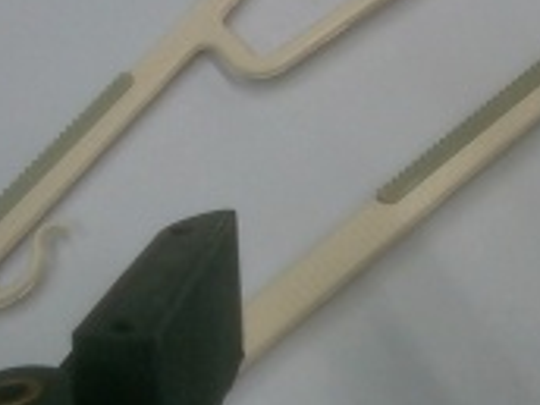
Report the depth value at the surface at (x=302, y=120). [cm] Format: JSON
Answer:
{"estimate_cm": 19.2}
Need the farther of the surface at (x=32, y=14) and the surface at (x=108, y=262) from the camera. Format: JSON
Answer:
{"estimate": "surface at (x=32, y=14)"}
Tell me the distance from the camera to the surface at (x=293, y=255). [cm] Format: JSON
Answer:
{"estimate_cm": 17.7}
